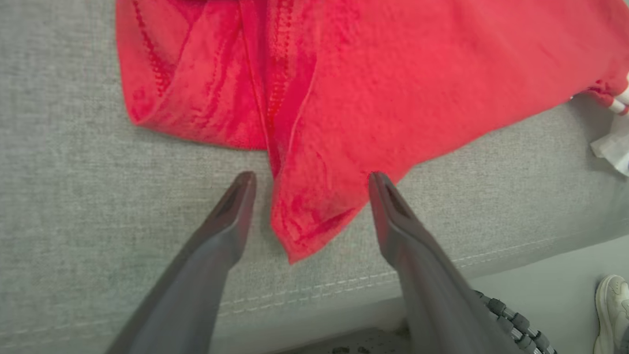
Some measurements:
- Is the spot at (479, 310) located more distant from the camera compared to the spot at (142, 177)? Yes or no?
- No
- Is the spot at (250, 308) located more distant from the camera compared to the spot at (514, 148)? Yes or no?
- No
- Is the spot at (339, 123) located more distant from the camera compared to the spot at (469, 96)? Yes or no?
- No
- Between the spot at (339, 123) and the spot at (479, 310), how far is it? Answer in a sentence.
- distance from the spot at (479, 310) to the spot at (339, 123) is roughly 9.0 cm
- Please determine how far apart the spot at (469, 96) and the spot at (321, 152) are. Answer in a sentence.
- The vector from the spot at (469, 96) to the spot at (321, 152) has a length of 9.4 cm.
